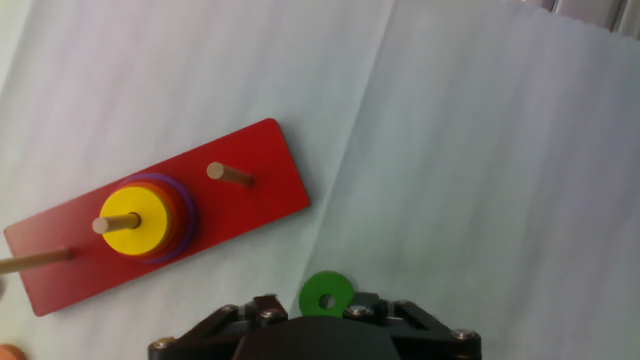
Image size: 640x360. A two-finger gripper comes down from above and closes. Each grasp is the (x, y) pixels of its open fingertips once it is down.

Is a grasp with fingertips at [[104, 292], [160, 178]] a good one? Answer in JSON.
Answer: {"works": true}

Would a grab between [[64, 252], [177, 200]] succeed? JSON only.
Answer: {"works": true}

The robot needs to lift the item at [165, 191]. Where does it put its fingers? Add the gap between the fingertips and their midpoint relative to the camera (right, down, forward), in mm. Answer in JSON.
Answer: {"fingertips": [[127, 170], [146, 294]], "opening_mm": 66, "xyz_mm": [-98, 30, 240]}

